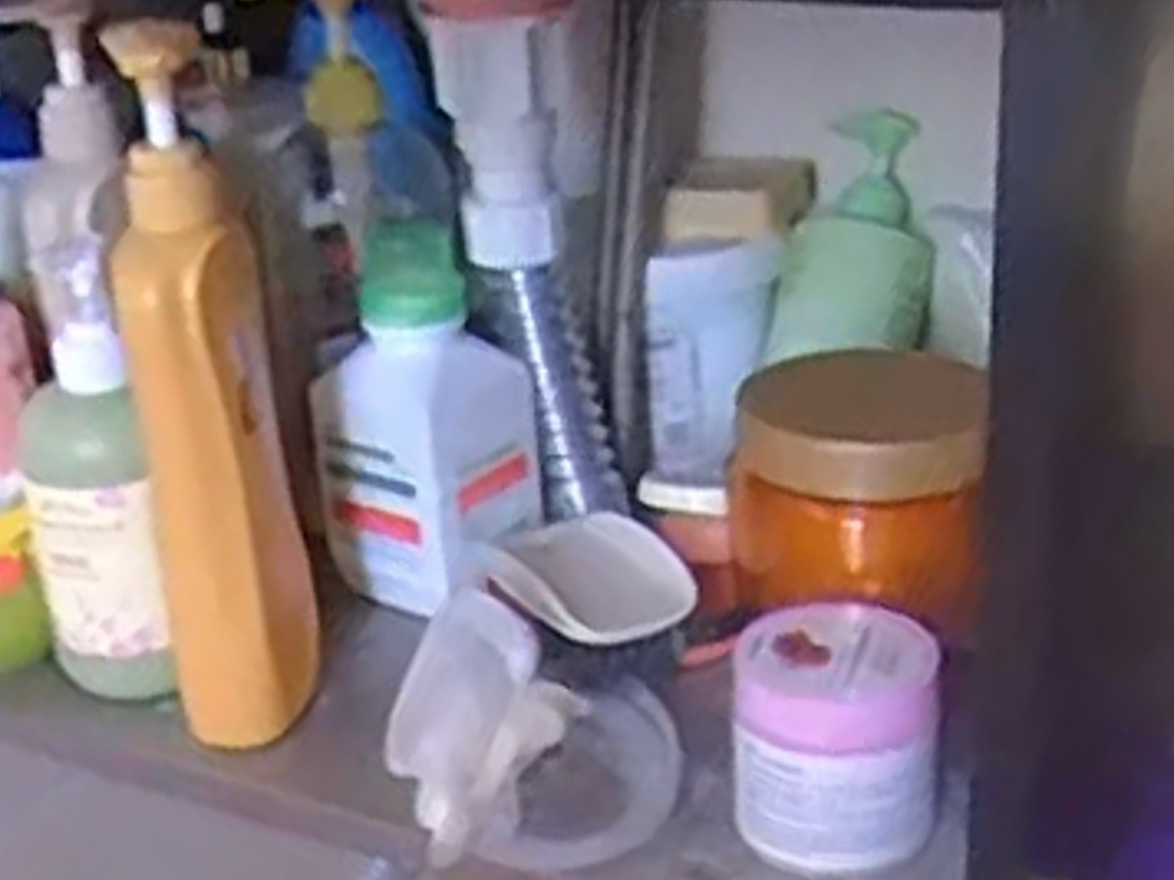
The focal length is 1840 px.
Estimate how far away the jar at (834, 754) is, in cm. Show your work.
Edge pixels: (834, 603), (834, 874)
Real size ≈ 9.5 cm
Size in the image = 874 - 603 = 271 px
Depth = focal length × real size / size in the image = 1840 × 9.5 / 271 = 64.5 cm
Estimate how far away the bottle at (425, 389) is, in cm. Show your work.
Edge pixels: (383, 218), (431, 616)
Real size ≈ 17.5 cm
Size in the image = √((431 - 383)² + (616 - 218)²) = 401 px
Depth = focal length × real size / size in the image = 1840 × 17.5 / 401 = 80.3 cm
